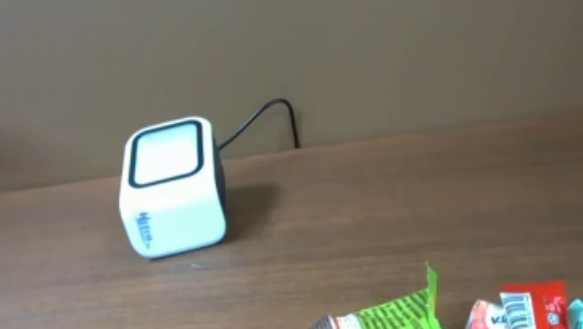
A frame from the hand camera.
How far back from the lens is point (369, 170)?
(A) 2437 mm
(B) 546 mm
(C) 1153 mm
B
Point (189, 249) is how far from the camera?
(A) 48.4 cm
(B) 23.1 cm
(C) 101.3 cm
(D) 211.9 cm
A
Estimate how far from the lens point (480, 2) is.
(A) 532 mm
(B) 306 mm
A
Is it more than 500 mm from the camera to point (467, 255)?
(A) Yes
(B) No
B
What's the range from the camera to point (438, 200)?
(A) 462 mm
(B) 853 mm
A
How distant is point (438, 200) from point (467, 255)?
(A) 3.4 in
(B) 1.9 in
A
